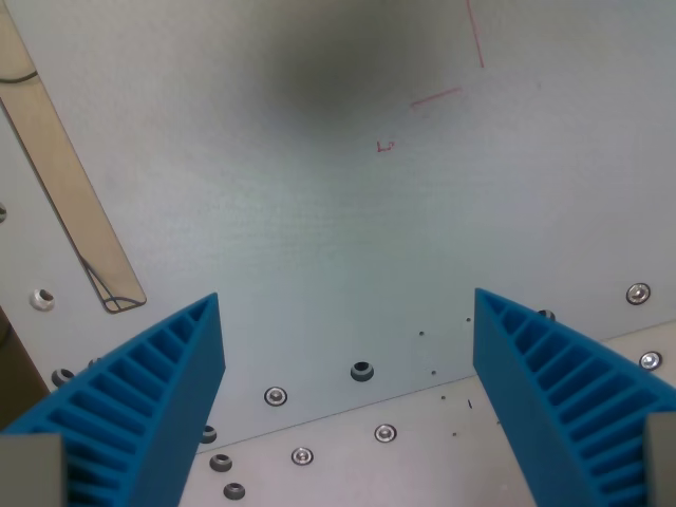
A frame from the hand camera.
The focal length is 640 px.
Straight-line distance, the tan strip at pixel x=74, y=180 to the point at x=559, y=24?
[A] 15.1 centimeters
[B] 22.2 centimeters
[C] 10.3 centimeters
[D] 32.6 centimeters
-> D
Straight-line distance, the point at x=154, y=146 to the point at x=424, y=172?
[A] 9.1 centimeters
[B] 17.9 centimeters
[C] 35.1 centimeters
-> B
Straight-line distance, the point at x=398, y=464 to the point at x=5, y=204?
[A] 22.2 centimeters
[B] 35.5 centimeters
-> B
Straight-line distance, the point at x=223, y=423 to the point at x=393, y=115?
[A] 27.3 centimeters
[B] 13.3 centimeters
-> A
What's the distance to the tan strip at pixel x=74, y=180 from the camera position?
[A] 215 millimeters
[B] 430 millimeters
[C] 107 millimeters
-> B
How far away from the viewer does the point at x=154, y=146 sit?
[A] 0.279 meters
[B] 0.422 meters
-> B
